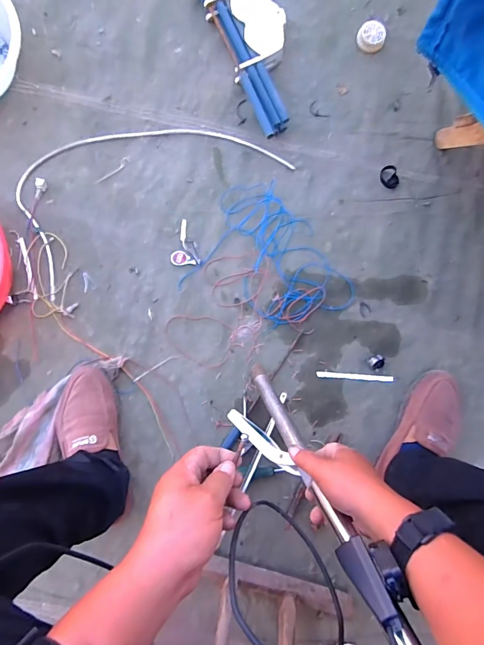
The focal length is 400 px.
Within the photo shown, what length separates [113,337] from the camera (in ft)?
2.301

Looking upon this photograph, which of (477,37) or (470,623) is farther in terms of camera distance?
(477,37)

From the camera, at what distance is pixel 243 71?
2.298ft

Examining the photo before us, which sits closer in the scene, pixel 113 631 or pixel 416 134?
pixel 113 631

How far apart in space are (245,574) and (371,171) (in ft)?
2.434

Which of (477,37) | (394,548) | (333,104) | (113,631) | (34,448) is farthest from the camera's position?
(333,104)

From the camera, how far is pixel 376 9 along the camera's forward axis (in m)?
0.751

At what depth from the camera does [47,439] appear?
0.668m

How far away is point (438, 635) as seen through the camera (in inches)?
12.04

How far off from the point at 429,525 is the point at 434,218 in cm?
56.7

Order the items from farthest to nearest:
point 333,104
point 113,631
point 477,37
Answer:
point 333,104, point 477,37, point 113,631

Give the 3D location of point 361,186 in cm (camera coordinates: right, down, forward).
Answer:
(22.1, -25.2, 73.5)

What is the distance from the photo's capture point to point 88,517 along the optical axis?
21.03 inches

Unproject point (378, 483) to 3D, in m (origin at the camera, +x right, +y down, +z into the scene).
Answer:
(0.142, 0.167, 0.413)

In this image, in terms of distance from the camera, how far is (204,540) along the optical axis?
32.8cm

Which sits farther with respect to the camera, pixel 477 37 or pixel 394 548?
pixel 477 37

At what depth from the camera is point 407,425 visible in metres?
0.678

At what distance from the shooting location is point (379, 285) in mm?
715

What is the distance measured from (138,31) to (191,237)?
1.294ft

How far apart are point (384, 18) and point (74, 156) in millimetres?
633

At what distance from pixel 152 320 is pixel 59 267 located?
0.190 m

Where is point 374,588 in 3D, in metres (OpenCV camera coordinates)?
(0.113, 0.227, 0.338)

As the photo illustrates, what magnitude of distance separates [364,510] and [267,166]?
588 mm
